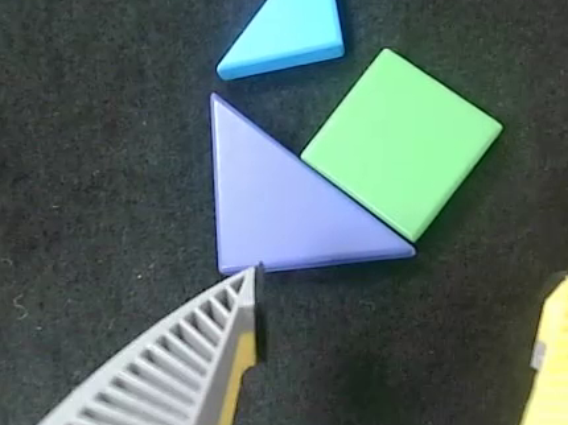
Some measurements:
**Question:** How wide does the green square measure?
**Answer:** 34 millimetres

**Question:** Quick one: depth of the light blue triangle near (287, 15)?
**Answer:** 155 millimetres

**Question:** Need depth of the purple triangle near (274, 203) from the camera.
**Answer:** 142 millimetres

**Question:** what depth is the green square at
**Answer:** 140 millimetres

